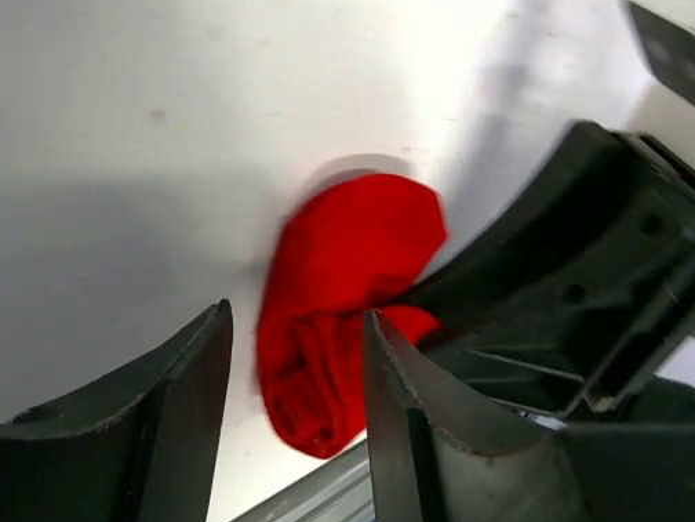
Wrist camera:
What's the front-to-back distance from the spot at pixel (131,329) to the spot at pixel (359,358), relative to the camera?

I'd say 53 millimeters.

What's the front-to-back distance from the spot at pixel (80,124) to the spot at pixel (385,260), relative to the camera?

I'd say 101 millimeters.

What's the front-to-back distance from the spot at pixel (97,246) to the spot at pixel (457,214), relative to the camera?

I'd say 138 millimeters.

